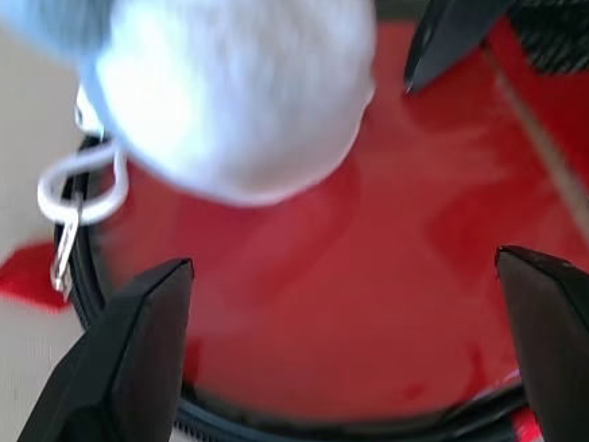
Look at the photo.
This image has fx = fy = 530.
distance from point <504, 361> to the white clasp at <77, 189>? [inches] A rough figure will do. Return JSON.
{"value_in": 6}
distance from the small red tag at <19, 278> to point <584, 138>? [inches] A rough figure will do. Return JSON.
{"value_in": 8}
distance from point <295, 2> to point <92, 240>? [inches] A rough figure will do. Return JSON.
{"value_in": 4}
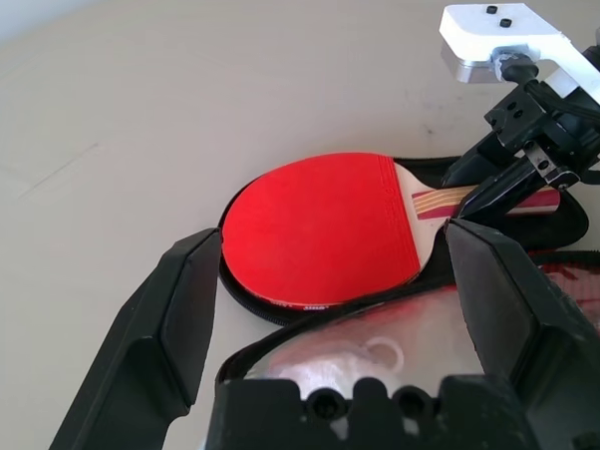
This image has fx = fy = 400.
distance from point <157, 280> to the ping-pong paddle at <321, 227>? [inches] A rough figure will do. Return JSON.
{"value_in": 9}
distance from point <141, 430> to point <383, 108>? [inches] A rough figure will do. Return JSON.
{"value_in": 17}
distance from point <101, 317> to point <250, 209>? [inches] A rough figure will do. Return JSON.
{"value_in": 6}
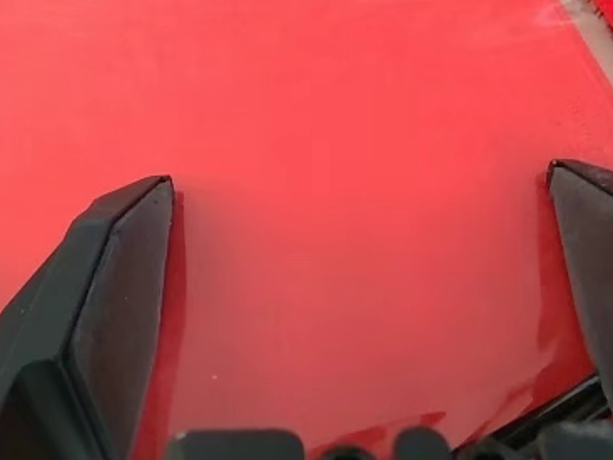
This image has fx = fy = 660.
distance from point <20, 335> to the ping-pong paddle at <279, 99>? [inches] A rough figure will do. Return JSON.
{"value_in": 3}
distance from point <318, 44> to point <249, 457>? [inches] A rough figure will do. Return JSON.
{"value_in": 4}
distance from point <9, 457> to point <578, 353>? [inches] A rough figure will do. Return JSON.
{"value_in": 3}
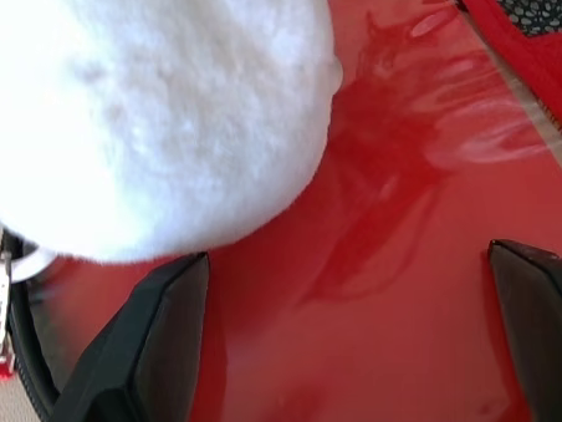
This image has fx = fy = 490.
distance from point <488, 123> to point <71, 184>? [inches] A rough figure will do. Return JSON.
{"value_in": 5}
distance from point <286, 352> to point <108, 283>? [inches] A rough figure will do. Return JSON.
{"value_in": 2}
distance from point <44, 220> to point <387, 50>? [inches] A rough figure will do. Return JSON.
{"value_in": 5}
